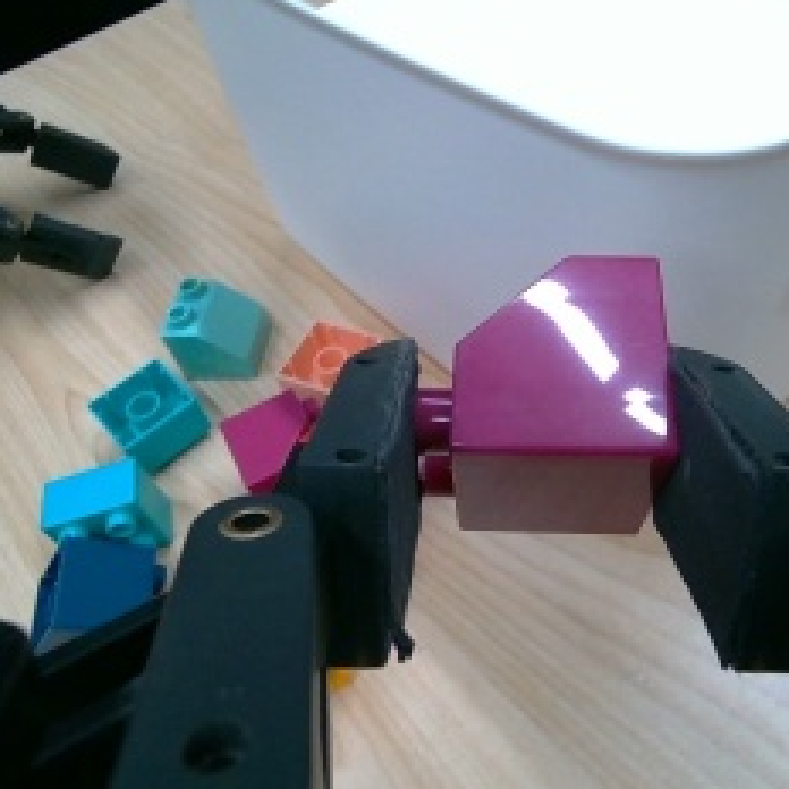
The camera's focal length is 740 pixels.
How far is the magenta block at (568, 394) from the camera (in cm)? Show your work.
Real size ≈ 2.9 cm
Edges: (450, 394), (671, 394)
Size in the image = 671 - 450 = 221 px
Depth = focal length * real size / size in the image = 740 * 2.9 / 221 = 9.7 cm
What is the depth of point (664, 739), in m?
0.210
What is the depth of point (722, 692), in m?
0.216
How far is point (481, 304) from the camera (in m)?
0.228
